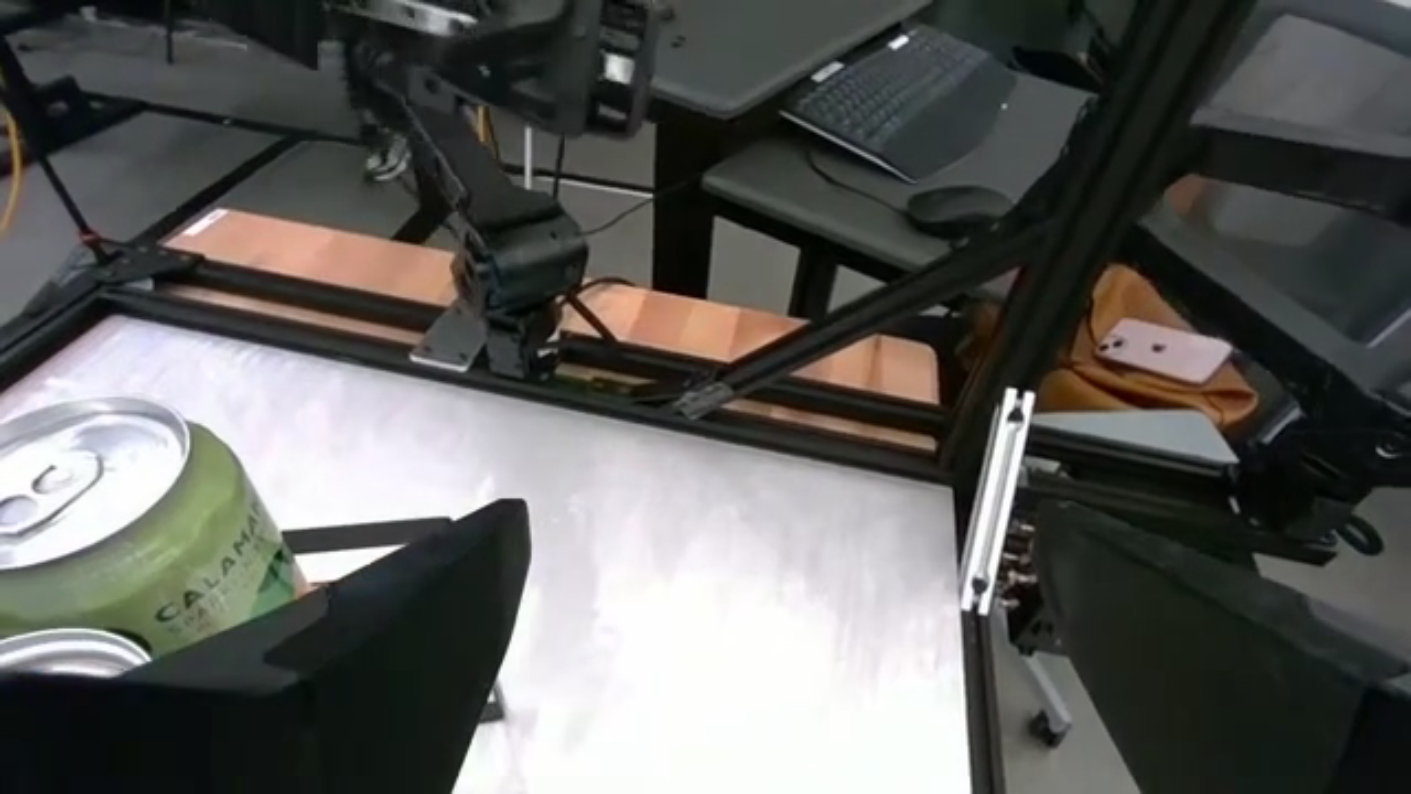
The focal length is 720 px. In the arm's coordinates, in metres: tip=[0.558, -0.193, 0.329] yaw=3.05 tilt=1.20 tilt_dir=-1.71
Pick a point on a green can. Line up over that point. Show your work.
Green can: at (144, 552)
Going straight down, the gripper lands: below the picture
Gap right in the picture ≈ -0.137 m
Gap up in the picture ≈ 0.032 m
Picture right, in the arm's axes = (cos(yaw), sin(yaw)) = (cos(3.05), sin(3.05)) = (-0.996, 0.091)
Picture up, in the arm's axes = (-sin(yaw), cos(yaw)) = (-0.091, -0.996)
Move = gap right · picture right + gap up · picture up = -0.137 · (-0.996, 0.091) + 0.032 · (-0.091, -0.996) = (0.134, -0.044) m
Target = tip + move = (0.558, -0.193) + (0.134, -0.044) = (0.692, -0.237) m
Distance to move = √(0.134² + (-0.044)²) = 0.141 m
Lined up to begin with (within 0.02 m)? 0.141 ≥ 0.02, so no
